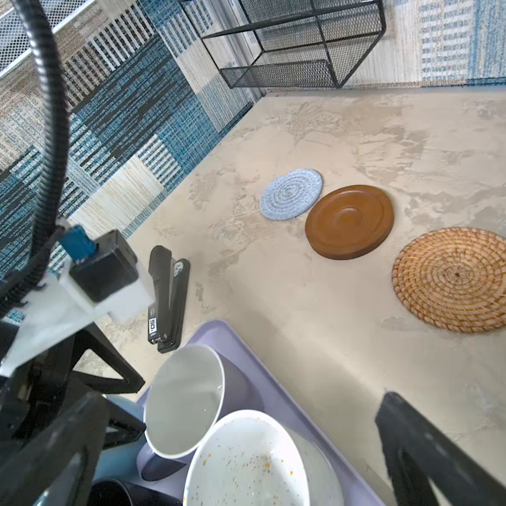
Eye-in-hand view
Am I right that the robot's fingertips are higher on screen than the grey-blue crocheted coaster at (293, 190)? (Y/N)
N.
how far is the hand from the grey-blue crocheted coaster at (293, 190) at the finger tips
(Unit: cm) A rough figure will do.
40 cm.
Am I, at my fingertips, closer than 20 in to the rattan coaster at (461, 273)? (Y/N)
Y.
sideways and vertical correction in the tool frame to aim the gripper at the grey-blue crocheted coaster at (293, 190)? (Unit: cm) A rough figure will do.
Right 9 cm, down 4 cm.
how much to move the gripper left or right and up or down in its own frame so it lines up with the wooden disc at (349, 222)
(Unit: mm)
Right 143 mm, down 49 mm.
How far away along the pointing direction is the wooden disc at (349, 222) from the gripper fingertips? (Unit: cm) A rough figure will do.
28 cm.
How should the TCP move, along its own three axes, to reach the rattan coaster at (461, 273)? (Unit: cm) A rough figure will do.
Right 21 cm, down 5 cm, forward 17 cm.
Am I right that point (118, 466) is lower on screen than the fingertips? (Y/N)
Y.
